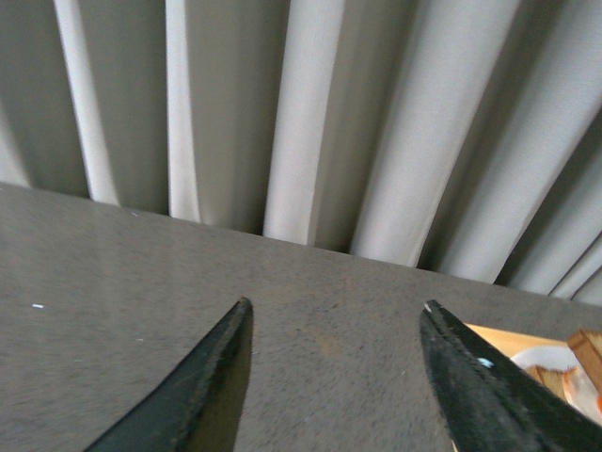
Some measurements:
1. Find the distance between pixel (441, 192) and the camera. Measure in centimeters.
44 cm.
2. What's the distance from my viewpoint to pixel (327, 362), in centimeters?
36 cm.
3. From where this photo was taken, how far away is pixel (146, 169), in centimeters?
51 cm.
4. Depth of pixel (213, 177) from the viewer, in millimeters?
466 mm.
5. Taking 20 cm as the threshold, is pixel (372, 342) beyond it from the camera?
Yep.
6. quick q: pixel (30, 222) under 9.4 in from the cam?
Nope.
